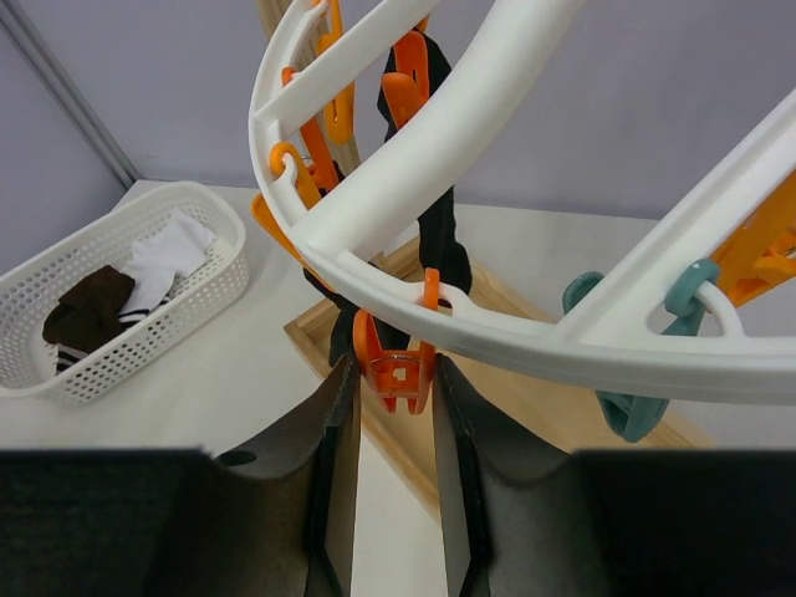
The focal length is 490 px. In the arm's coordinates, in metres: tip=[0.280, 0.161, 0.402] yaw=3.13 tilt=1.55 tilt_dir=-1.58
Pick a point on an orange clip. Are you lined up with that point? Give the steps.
Orange clip: pixel (396, 373)
Spot straight below the gripper: (397, 367)
Error right in the image ≈ 0.000 m
Error up in the image ≈ -0.004 m
Image right, in the arm's axes = (cos(yaw), sin(yaw)) = (cos(3.13), sin(3.13)) = (-1.000, 0.012)
Image up, in the arm's axes = (-sin(yaw), cos(yaw)) = (-0.012, -1.000)
Move = error right × image right + error up × image up = 0.000 × (-1.000, 0.012) + (-0.004) × (-0.012, -1.000) = (0.000, 0.004) m
Target = tip + move = (0.280, 0.161) + (0.000, 0.004) = (0.280, 0.165) m
Distance to move = √(0.000² + 0.004²) = 0.004 m
Lined up (within 0.02 m)? 0.004 < 0.02, so yes
